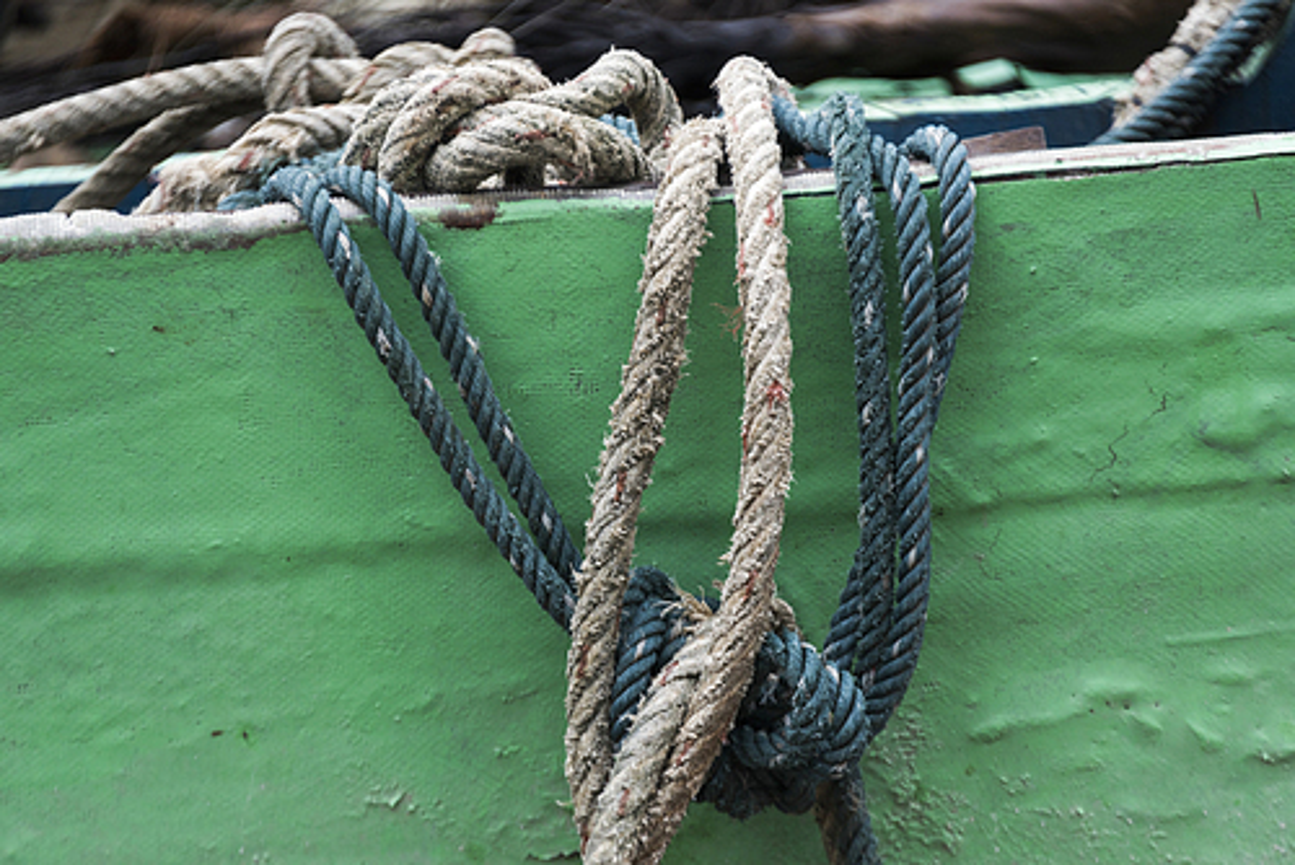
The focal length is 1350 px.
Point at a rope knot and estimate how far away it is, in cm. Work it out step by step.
Location: (514, 123)
Edges: (353, 135), (679, 112)
Apparent size = √((679 − 353)² + (135 − 112)²) = 327 px
Physical size ≈ 18.2 cm
Distance = focal length × physical size / apparent size = 1350 × 18.2 / 327 = 75.1 cm
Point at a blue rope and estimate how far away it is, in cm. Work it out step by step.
Location: (420, 387)
Edges: (322, 174), (571, 615)
Apparent size = √((571 − 322)² + (615 − 174)²) = 506 px
Physical size ≈ 26.7 cm
Distance = focal length × physical size / apparent size = 1350 × 26.7 / 506 = 71.2 cm
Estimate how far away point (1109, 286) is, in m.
0.755
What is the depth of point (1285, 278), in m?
0.765
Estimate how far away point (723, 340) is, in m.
0.748
